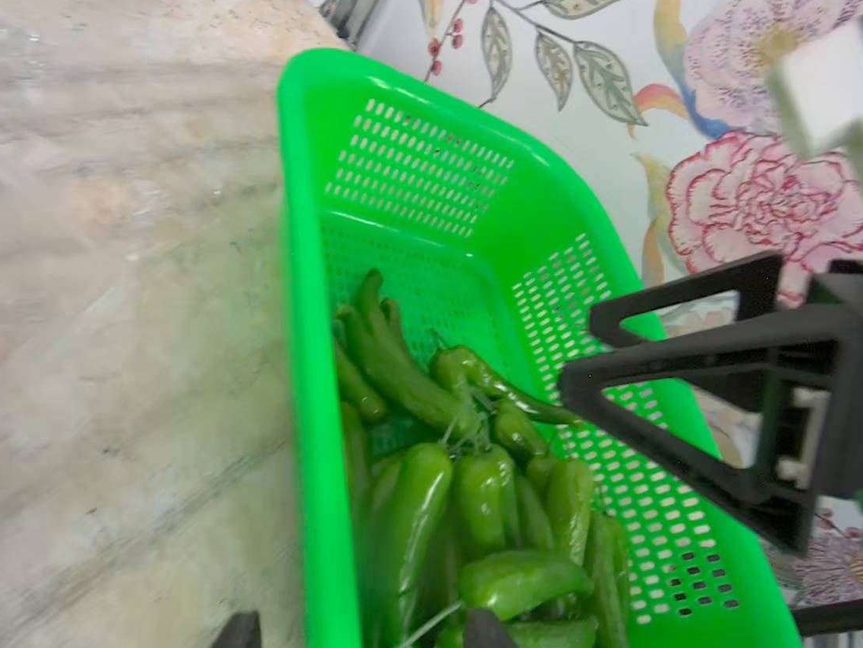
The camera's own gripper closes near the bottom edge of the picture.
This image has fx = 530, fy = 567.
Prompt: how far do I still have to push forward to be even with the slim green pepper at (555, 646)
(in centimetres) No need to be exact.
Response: 8 centimetres

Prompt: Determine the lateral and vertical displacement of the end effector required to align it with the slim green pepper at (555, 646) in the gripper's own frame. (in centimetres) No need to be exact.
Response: right: 8 centimetres, down: 11 centimetres

